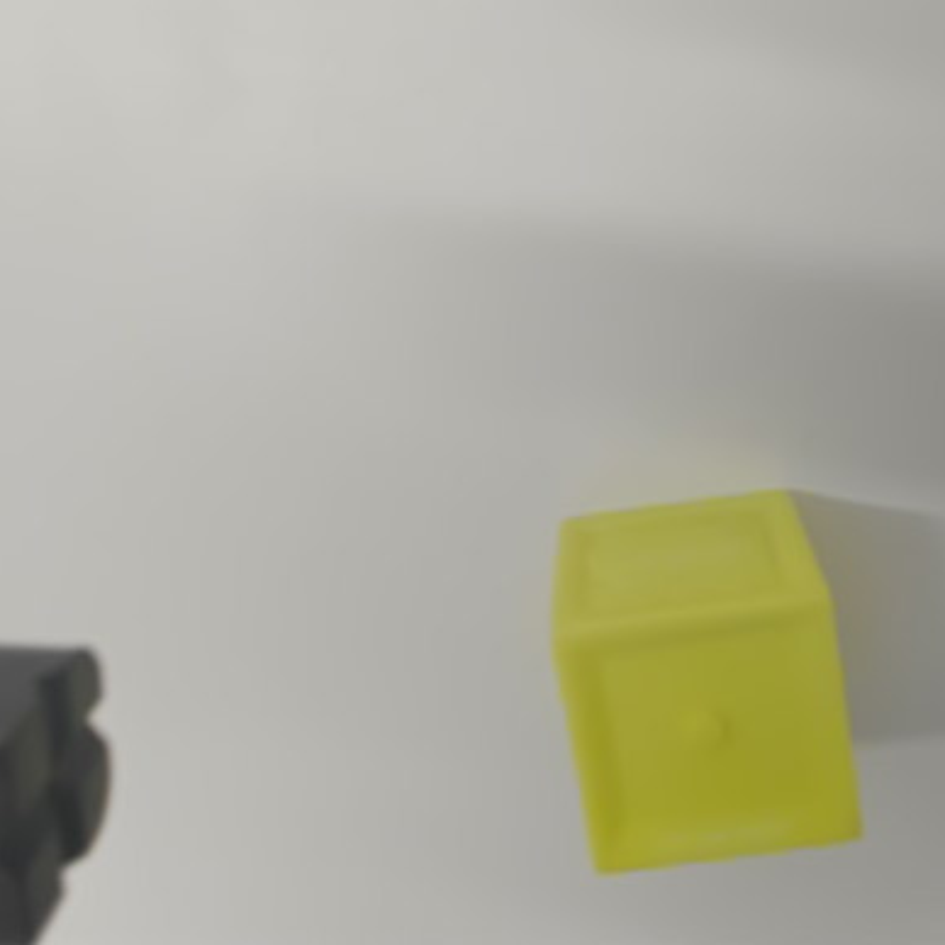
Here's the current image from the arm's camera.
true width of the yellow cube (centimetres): 5
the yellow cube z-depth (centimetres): 23
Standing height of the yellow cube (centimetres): 5
